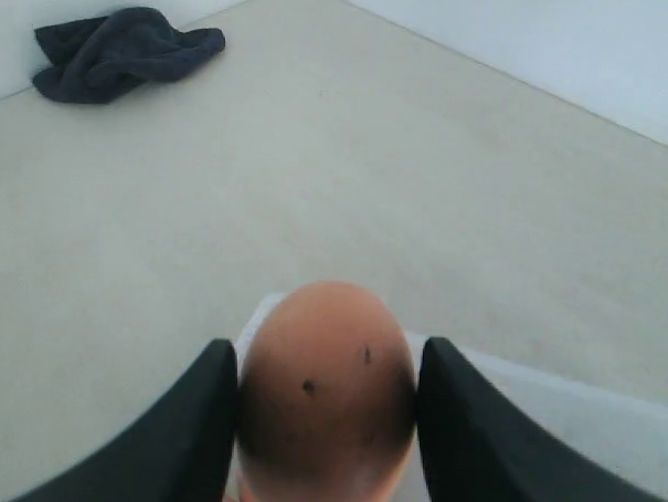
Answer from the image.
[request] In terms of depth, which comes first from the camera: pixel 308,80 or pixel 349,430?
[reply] Between pixel 308,80 and pixel 349,430, the lens is nearest to pixel 349,430.
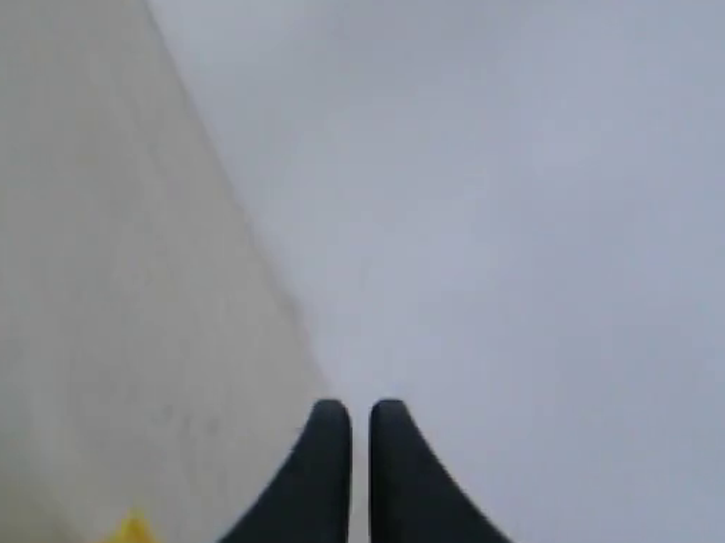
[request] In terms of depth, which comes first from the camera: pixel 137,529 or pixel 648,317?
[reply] Between pixel 137,529 and pixel 648,317, the lens is nearest to pixel 137,529.
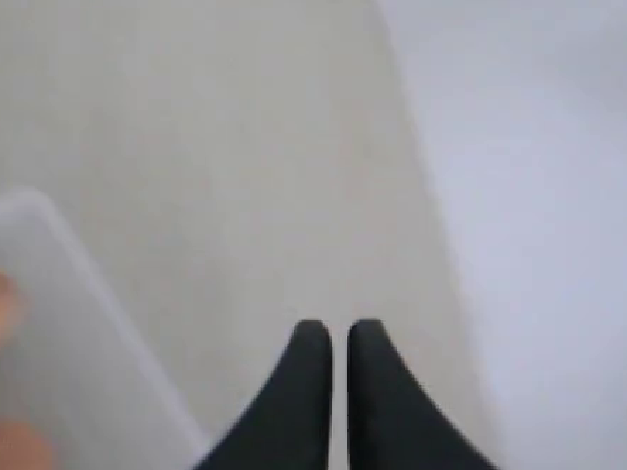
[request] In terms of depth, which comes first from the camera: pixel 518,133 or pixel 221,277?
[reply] Between pixel 518,133 and pixel 221,277, the lens is nearest to pixel 221,277.
